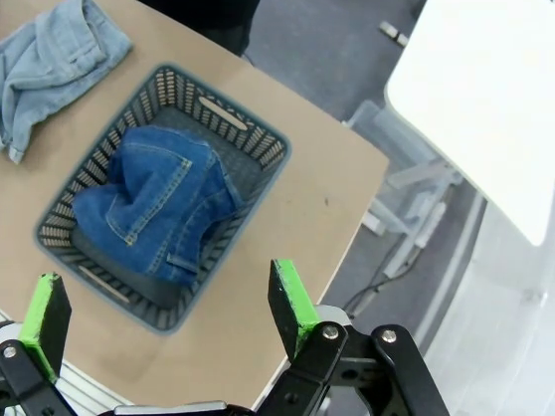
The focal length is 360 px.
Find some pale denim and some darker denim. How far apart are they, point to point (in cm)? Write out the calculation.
Pale denim: pixel (41, 68), depth ≈ 53.2 cm
Darker denim: pixel (169, 189), depth ≈ 42.0 cm
Offset in the image plane ≈ 32.5 cm
Depth offset = 53.2 − 42.0 = 11.2 cm
Distance = √(offset in the image plane² + depth offset²) = √(32.5² + 11.2²) = 34.4 cm
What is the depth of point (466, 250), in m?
1.54
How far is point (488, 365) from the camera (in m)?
1.00
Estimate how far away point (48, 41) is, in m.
0.54
